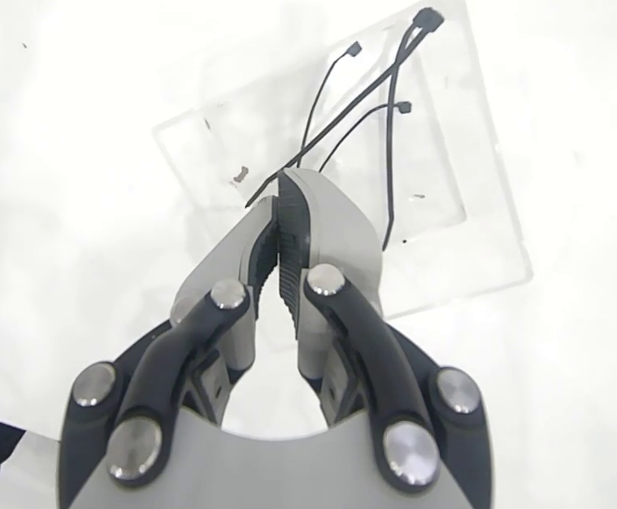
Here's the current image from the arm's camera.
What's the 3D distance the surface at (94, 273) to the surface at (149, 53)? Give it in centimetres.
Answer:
11 cm
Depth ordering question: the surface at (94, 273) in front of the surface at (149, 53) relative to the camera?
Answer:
nope
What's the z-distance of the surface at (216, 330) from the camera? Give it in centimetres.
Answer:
8 cm
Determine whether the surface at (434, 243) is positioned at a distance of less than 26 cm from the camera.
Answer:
yep
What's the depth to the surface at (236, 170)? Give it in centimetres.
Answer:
15 cm
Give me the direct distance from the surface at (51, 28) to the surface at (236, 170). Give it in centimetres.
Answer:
9 cm
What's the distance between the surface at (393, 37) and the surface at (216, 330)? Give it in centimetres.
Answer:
12 cm
